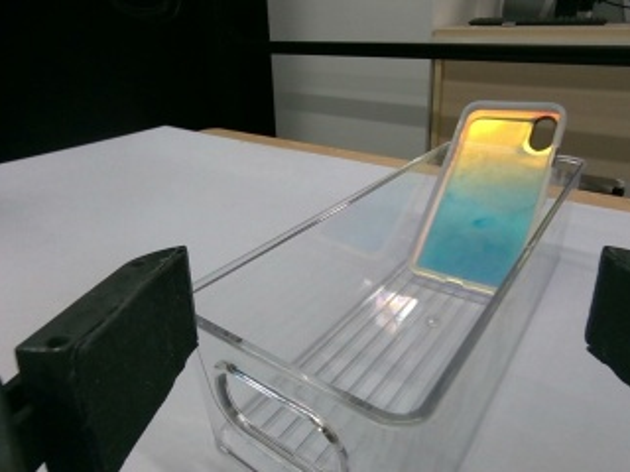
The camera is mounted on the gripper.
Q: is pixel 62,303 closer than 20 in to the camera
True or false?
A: true
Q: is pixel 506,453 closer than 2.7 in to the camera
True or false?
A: false
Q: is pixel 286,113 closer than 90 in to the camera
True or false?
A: true
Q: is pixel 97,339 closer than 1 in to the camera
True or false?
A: false
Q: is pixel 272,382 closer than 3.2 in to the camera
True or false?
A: false
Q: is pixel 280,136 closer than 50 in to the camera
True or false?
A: false
